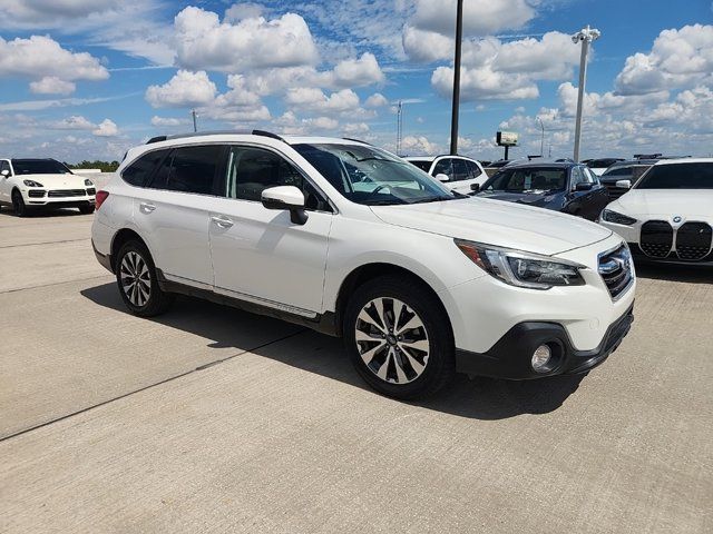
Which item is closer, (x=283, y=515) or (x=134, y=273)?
(x=283, y=515)

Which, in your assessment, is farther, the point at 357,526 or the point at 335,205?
the point at 335,205

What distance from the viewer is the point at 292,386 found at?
3842mm

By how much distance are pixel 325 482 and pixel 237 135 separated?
2962mm

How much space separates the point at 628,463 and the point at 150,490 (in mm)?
2376

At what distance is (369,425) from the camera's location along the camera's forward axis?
10.8 ft

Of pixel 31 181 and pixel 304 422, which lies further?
pixel 31 181

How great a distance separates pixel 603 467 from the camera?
2865 mm

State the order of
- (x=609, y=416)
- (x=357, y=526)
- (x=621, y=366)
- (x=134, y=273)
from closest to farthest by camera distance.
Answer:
1. (x=357, y=526)
2. (x=609, y=416)
3. (x=621, y=366)
4. (x=134, y=273)

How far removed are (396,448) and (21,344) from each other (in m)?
3.49

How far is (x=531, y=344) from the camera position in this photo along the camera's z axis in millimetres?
3094

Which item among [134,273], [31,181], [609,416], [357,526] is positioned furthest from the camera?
[31,181]

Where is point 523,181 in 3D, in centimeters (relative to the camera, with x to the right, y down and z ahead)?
(287, -147, 977)

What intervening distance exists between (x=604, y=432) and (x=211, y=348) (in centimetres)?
293

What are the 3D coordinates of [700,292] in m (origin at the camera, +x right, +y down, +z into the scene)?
(3.95, 0.29, 6.52)

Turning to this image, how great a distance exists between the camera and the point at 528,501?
2.59m

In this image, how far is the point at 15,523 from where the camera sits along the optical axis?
2.44 meters

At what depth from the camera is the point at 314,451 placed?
3018 millimetres

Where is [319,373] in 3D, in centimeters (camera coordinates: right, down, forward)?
(-27, 76, 407)

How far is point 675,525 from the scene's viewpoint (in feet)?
7.92

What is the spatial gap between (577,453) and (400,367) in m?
1.10

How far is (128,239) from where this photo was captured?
17.8ft

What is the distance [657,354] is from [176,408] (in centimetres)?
363
